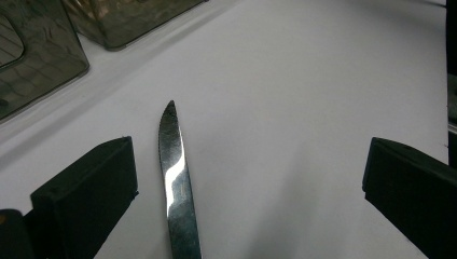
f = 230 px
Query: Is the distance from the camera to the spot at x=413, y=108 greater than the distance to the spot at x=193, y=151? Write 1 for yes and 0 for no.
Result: 1
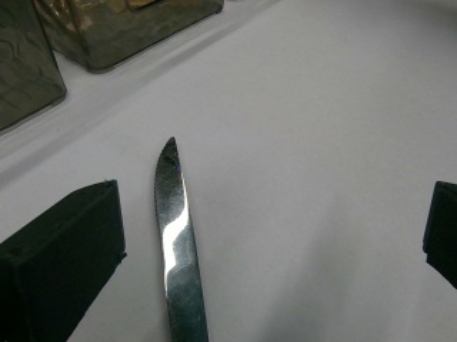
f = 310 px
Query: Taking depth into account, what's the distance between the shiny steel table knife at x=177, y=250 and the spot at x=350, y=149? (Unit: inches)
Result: 5 in
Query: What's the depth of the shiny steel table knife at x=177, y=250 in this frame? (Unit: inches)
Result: 5 in
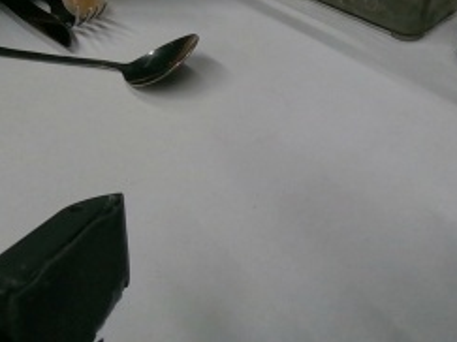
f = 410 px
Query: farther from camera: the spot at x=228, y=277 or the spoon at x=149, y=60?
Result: the spoon at x=149, y=60
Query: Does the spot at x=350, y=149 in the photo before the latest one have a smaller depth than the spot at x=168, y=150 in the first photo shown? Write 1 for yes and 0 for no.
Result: 0
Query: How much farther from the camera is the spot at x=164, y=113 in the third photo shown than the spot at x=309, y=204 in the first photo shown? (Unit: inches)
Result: 3 in
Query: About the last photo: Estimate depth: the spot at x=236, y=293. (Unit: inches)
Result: 5 in
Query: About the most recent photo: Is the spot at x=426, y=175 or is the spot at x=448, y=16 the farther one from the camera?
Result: the spot at x=448, y=16
